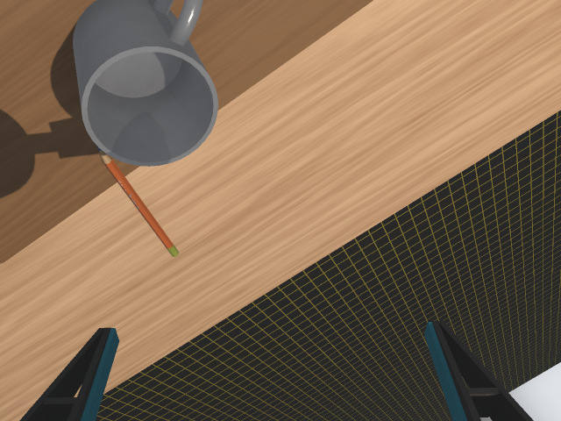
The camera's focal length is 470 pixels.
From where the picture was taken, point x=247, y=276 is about 22 in away.
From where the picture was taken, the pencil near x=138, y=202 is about 16 in away.
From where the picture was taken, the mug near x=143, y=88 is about 14 in away.
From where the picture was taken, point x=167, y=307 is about 21 in away.
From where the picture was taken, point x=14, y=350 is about 19 in away.
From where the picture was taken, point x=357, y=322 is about 90 in away.
